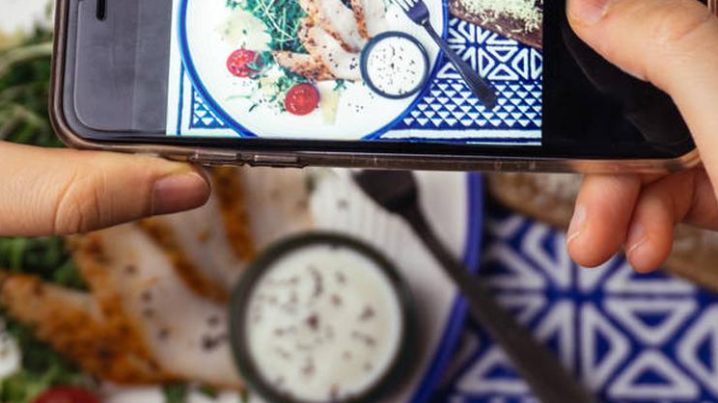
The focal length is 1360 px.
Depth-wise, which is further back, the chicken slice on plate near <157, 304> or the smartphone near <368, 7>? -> chicken slice on plate
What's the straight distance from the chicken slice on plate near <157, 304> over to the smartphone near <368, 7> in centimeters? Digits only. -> 14.7
